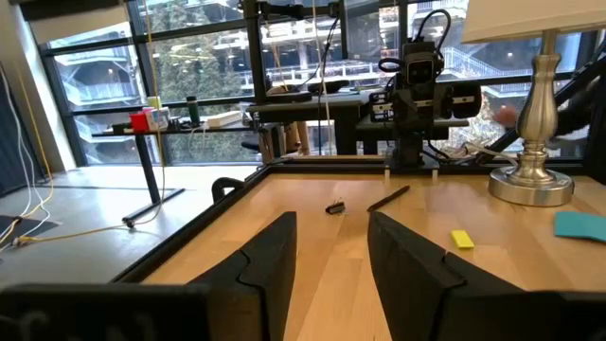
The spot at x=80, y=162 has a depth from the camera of 440.7 cm.
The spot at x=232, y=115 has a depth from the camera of 228.6 cm.
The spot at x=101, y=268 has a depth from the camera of 201.3 cm.
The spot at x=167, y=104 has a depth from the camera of 365.7 cm.
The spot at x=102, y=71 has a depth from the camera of 384.9 cm.
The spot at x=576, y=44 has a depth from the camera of 237.7 cm.
